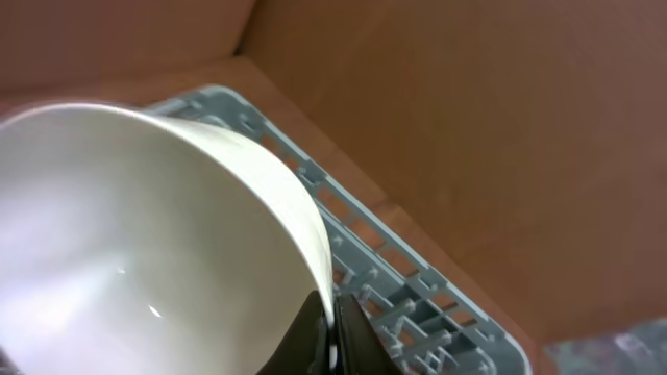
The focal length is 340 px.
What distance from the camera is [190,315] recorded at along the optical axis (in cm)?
14.1

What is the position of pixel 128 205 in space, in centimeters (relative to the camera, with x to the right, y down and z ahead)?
(-8.0, 0.8, 13.3)

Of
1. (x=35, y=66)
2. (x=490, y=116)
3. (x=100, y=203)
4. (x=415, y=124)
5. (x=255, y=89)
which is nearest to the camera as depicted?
(x=100, y=203)

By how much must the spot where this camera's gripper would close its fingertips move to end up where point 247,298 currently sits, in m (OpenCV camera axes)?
(-0.035, 0.012, 0.047)

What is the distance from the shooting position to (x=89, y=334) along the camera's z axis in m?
0.124

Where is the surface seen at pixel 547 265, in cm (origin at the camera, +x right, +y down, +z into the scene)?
(33.1, 12.0, 51.1)

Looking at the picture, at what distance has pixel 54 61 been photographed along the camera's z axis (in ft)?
1.225

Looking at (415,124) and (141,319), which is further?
(415,124)

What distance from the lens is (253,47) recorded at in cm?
61.6

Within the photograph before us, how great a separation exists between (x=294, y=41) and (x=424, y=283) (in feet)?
1.421

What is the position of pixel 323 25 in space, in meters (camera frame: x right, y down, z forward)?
(-0.011, -0.253, 0.530)

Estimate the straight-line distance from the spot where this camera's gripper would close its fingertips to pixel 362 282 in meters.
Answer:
0.333

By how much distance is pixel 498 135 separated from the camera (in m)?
0.467

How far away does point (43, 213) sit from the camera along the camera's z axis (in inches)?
4.47

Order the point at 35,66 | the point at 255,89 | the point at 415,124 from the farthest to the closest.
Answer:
the point at 255,89, the point at 415,124, the point at 35,66

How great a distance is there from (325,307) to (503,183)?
19.26 inches

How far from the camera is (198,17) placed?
0.491 m

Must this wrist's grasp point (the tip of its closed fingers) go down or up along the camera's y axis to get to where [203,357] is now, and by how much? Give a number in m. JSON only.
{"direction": "down", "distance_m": 0.034}

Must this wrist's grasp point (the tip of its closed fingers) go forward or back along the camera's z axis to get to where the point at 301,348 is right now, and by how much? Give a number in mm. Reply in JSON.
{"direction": "back", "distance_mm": 32}

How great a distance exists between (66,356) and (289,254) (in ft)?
0.278

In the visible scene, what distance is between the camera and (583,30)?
1.233ft

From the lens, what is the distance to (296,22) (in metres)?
0.553

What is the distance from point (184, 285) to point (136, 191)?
45 mm

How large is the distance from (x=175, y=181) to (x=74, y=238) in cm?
4.1

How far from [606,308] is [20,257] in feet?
2.158

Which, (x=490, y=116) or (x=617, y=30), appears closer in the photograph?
(x=617, y=30)

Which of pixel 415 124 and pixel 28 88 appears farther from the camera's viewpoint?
pixel 415 124
